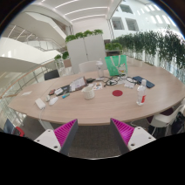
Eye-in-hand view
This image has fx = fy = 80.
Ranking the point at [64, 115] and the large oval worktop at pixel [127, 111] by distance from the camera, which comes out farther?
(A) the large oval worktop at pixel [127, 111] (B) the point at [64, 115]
B
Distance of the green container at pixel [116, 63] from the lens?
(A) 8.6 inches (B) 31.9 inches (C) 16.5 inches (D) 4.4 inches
B
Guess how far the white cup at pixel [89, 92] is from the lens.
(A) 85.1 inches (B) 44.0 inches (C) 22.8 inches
C
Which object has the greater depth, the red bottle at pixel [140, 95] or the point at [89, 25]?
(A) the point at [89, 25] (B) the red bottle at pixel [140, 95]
A
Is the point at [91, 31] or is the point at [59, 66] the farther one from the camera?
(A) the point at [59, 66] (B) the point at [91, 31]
A
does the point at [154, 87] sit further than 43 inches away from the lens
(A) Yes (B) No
B
